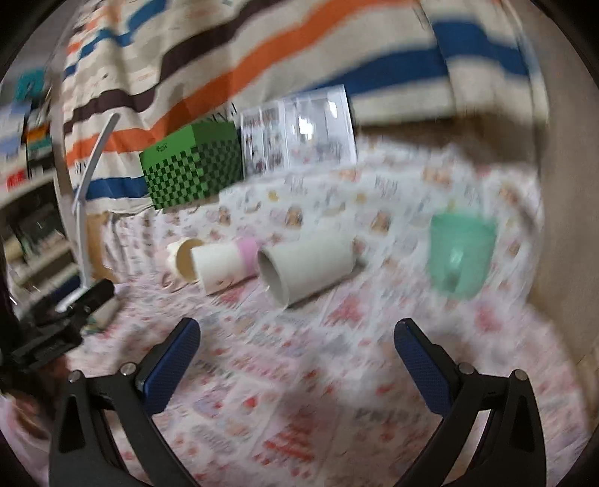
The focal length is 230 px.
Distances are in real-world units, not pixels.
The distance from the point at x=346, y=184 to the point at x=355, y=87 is 20.2 cm.
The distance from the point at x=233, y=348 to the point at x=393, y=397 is 17.3 cm.
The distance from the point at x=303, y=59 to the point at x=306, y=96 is 8.4 cm.
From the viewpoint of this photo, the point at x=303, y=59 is 32.8 cm away.
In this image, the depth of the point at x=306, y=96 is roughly 37.8 cm.
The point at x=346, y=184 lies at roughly 30.0 cm from the camera.
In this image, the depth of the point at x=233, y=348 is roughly 23.5 cm.
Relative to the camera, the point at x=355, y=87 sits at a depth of 32.0 cm.
